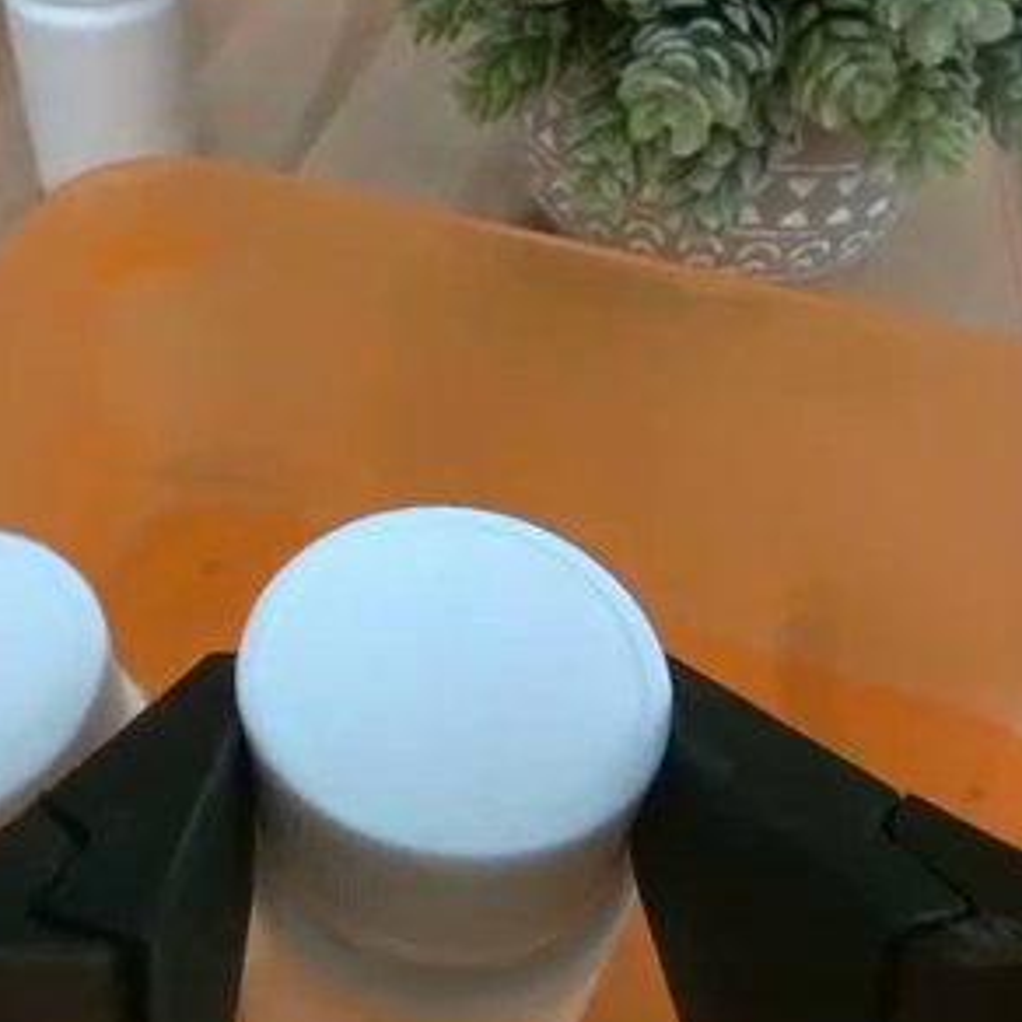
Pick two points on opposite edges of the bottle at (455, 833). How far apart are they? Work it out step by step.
Actual size ≈ 2.9 cm
Endpoints: (260, 833), (628, 833)
Size in pixels = 628 - 260 = 368 px
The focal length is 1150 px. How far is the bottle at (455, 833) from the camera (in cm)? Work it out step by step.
Distance = focal length * actual size / size in pixels = 1150 * 2.9 / 368 = 9.1 cm
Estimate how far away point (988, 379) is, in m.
0.152
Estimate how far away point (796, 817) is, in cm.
7.4
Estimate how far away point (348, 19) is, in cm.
35.9
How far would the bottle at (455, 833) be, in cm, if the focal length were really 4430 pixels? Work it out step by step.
Distance = focal length * actual size / size in pixels = 4430 * 2.9 / 368 = 34.9 cm
